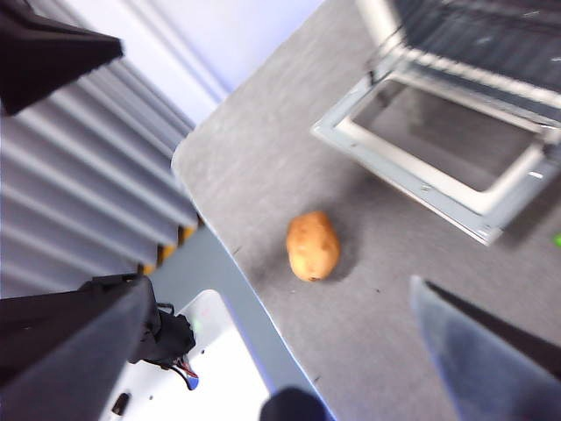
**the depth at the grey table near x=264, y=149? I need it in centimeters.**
67.5 centimeters

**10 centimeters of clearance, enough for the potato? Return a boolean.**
true

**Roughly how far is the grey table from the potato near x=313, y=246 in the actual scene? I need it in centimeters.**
27.2 centimeters

